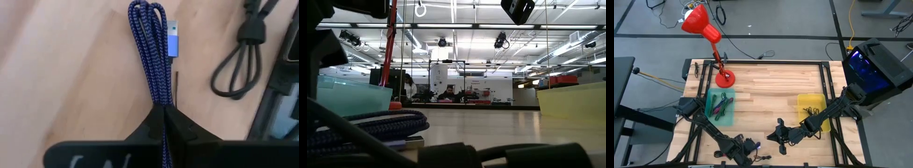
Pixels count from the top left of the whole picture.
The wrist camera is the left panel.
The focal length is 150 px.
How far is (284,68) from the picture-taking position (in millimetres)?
130

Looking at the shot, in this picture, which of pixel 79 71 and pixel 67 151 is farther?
pixel 79 71

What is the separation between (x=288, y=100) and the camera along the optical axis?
0.127m

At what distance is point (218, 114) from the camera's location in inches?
5.05

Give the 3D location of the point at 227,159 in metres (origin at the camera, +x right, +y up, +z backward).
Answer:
(0.019, -0.018, -0.036)

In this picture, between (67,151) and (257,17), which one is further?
(257,17)

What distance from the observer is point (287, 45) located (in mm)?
132

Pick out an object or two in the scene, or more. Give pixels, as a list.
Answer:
- blue braided USB cable (152, 56)
- black tied cable (238, 70)

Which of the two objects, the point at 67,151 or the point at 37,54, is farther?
the point at 37,54

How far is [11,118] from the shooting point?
0.103 meters

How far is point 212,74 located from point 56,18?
0.420 ft

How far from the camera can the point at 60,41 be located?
0.354ft

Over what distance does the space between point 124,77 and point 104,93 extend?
0.062 ft

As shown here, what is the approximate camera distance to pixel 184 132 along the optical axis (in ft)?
0.213

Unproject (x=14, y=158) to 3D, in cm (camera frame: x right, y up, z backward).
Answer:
(-9.3, -5.0, -10.3)

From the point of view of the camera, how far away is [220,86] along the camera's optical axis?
0.422 ft

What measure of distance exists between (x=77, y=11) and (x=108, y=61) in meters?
0.042

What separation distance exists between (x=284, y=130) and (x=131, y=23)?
0.148m
